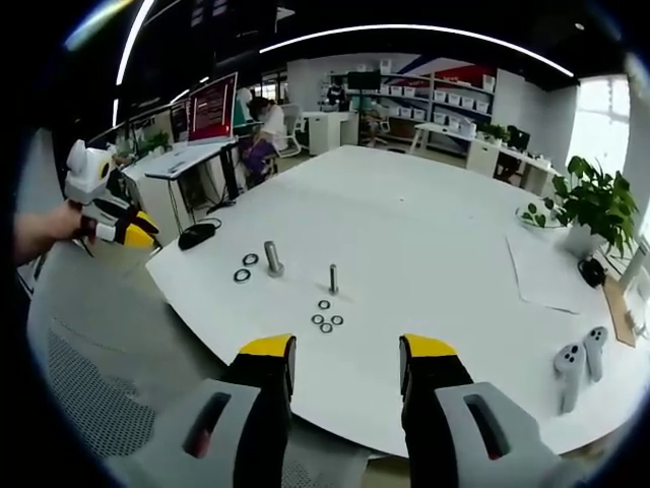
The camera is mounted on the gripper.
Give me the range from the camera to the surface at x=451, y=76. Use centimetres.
322.6 centimetres.

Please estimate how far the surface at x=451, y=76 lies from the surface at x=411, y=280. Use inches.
209.3 inches.

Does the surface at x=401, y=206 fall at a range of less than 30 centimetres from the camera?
No.

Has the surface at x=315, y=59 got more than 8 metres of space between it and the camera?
No.

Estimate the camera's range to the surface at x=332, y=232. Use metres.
0.481 metres.

